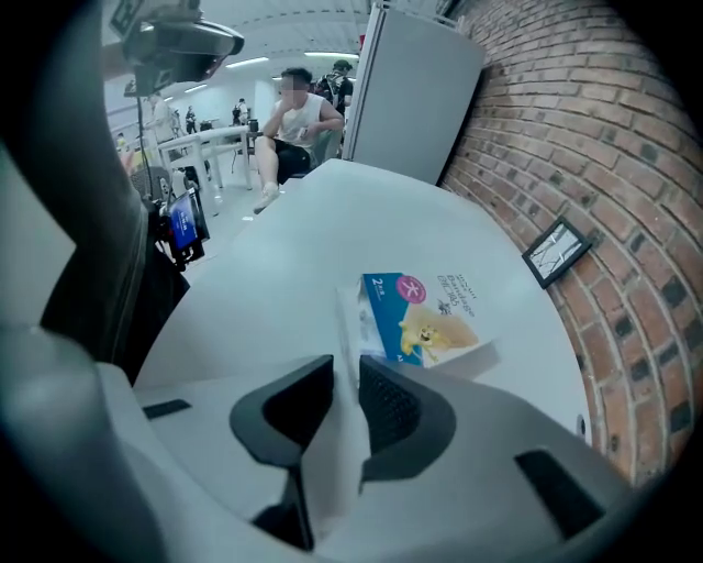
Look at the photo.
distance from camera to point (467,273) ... 226 mm.
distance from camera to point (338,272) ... 179 mm.
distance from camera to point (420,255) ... 229 mm.
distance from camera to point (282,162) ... 1093 mm.
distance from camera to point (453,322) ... 135 mm.
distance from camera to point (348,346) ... 125 mm.
